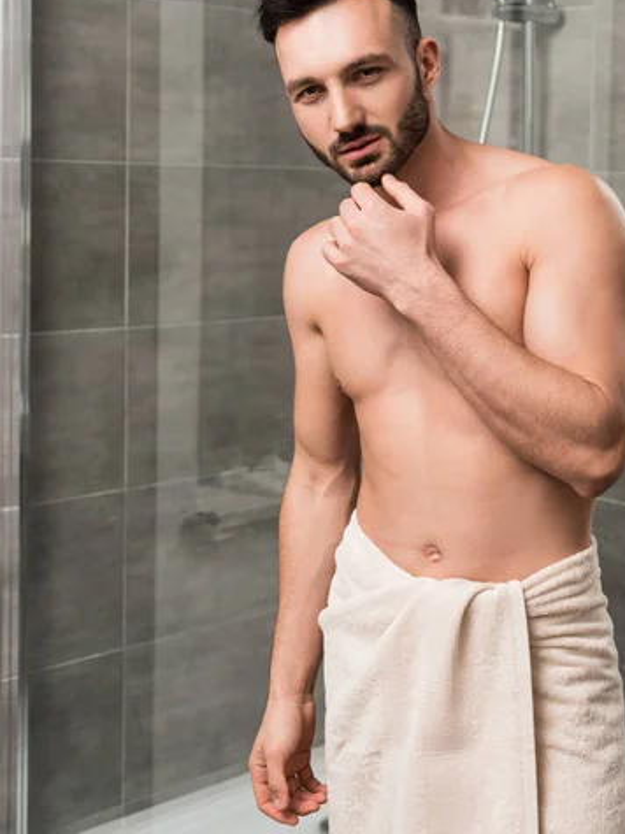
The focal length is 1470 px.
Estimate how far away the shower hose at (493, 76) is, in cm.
198.7
